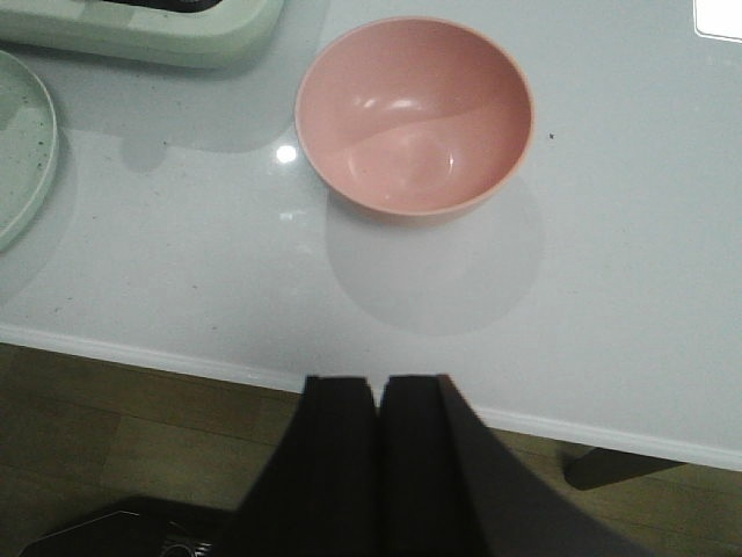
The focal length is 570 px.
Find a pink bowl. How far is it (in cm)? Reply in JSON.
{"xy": [415, 113], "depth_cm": 37.3}
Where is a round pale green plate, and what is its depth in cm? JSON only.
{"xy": [29, 142], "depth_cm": 37.8}
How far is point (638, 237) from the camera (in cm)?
35.3
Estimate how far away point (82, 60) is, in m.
0.409
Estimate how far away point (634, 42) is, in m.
0.413
